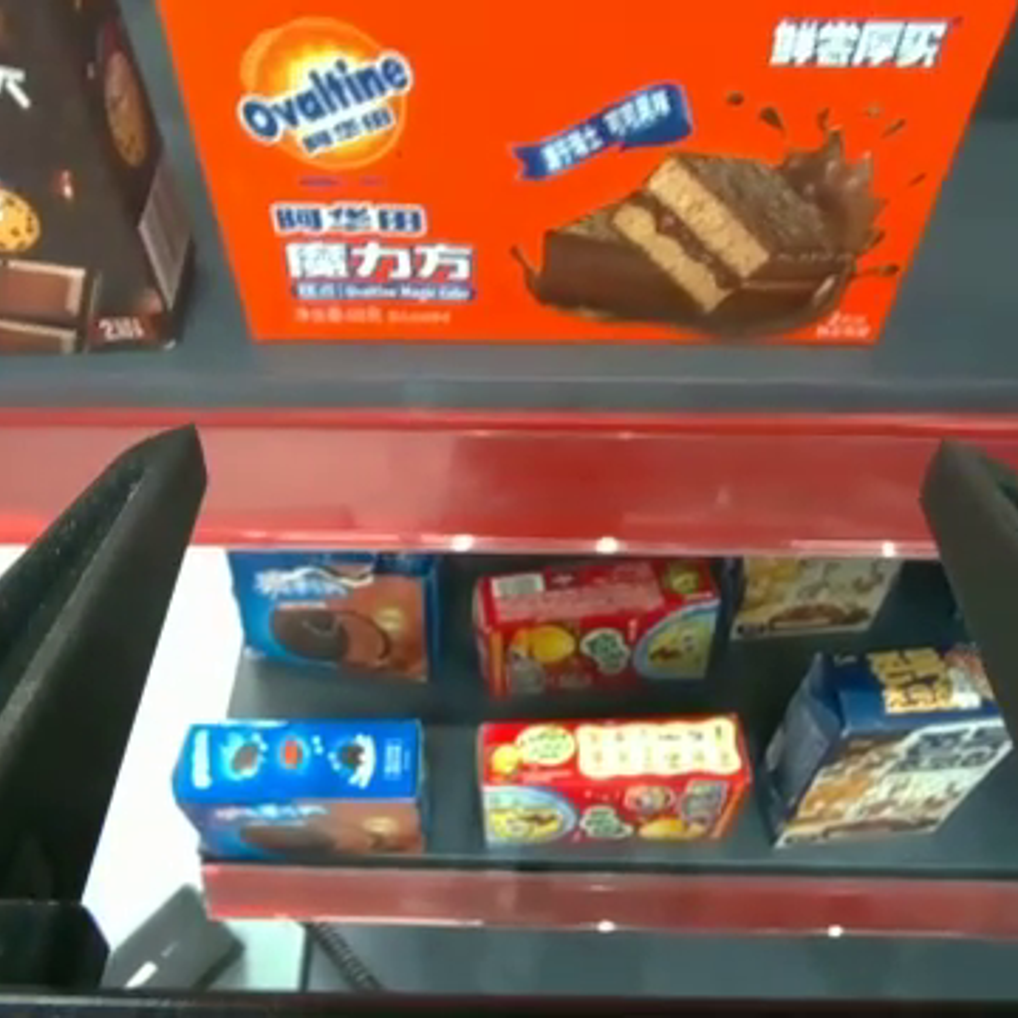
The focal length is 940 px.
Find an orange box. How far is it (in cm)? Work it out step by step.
Position in the image: (535, 171)
Edges: (207, 172), (945, 172)
Size in the image = 945 − 207 = 738 px
Real size ≈ 15.7 cm
Depth = focal length × real size / size in the image = 940 × 15.7 / 738 = 20.0 cm
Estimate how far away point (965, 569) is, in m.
0.115
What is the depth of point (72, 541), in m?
0.101
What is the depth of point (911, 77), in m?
0.180
